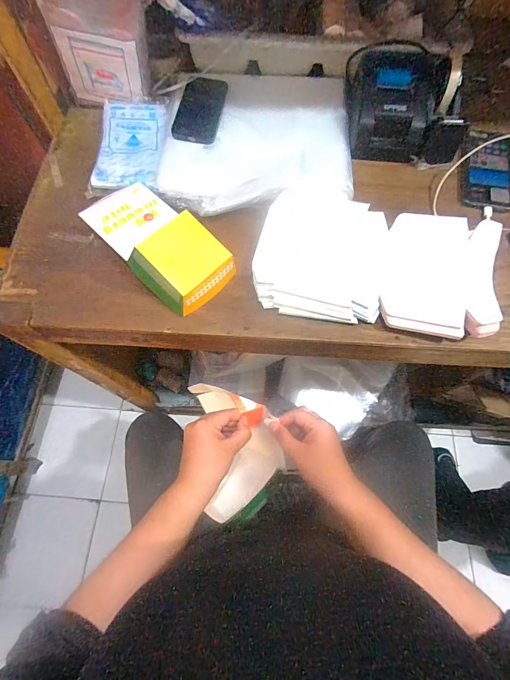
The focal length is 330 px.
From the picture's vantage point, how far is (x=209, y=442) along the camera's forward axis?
1.332 feet

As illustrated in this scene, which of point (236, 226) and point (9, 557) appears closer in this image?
point (236, 226)

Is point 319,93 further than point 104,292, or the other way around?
point 319,93

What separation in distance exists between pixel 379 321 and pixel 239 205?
10.63 inches

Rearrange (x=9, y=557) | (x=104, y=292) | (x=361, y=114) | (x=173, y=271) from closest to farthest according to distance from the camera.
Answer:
1. (x=173, y=271)
2. (x=104, y=292)
3. (x=361, y=114)
4. (x=9, y=557)

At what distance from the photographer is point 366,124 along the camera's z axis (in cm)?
51.7

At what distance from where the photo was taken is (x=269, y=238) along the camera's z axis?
0.472 meters

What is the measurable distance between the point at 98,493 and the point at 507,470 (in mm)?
1314

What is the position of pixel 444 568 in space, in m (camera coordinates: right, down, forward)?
(0.199, 0.240, 0.342)

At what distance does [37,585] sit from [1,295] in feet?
3.186

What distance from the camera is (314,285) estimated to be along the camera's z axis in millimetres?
450

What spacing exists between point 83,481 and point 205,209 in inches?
39.43

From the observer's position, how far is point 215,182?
51.5 cm

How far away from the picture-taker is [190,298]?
16.79 inches

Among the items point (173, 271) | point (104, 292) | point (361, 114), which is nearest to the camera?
point (173, 271)

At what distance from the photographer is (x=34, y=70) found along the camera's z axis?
492 millimetres

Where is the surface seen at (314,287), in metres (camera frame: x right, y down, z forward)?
(0.082, -0.072, 0.447)

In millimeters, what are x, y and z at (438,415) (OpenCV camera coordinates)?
(539, 221, 958)

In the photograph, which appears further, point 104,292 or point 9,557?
point 9,557

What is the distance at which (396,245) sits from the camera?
0.477 metres

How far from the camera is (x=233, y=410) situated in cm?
43.7

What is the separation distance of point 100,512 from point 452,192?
123.8cm

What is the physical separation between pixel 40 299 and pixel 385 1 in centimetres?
75.5
